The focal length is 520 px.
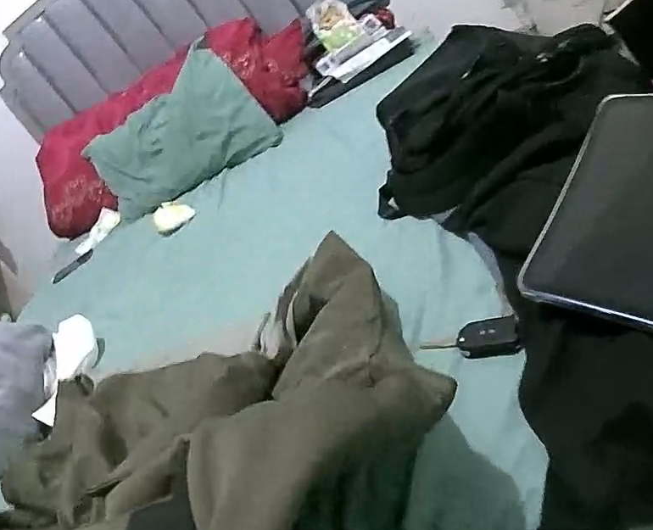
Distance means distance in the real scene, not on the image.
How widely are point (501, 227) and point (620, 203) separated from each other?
0.608 feet

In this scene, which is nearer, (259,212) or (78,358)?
(78,358)

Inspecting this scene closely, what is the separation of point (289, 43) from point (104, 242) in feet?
2.853

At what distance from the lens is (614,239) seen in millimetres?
364

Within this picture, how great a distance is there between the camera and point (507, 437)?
39.5 centimetres

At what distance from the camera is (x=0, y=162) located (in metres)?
2.043

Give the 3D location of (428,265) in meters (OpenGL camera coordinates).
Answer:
(0.122, 0.002, -0.612)

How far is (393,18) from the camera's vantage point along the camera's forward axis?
159.4 centimetres

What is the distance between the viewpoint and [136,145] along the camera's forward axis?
60.38 inches

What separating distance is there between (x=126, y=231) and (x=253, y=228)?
716 mm

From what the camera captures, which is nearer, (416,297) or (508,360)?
(508,360)

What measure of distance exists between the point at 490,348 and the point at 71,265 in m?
1.459

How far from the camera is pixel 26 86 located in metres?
1.875

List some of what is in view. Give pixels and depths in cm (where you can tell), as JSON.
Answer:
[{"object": "car key", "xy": [488, 339], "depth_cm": 47.6}, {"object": "tablet", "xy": [649, 211]}]

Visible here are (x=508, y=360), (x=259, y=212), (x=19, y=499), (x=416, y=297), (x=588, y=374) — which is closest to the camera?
(x=19, y=499)

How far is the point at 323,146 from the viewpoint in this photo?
3.736 ft

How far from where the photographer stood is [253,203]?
1.068 metres

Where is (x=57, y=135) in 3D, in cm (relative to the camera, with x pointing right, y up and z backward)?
(-102.9, 54.1, -181.1)
